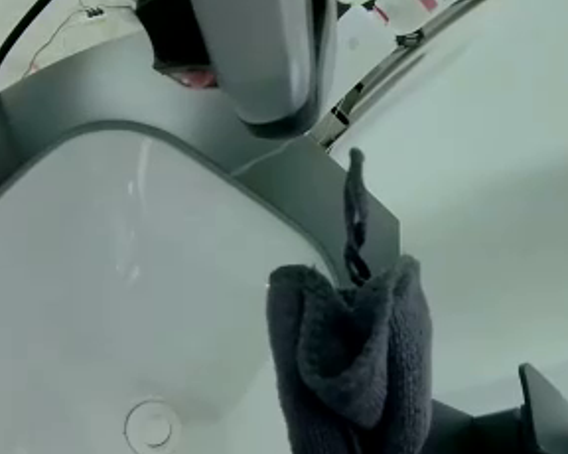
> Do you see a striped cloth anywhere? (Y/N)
N
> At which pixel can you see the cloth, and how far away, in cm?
column 348, row 393, 6.9 cm
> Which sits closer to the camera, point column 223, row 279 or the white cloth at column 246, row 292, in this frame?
I can't find the white cloth in this picture.
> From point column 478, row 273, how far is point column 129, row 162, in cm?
The actual distance between point column 478, row 273 and point column 129, row 162 is close to 40.7 cm.
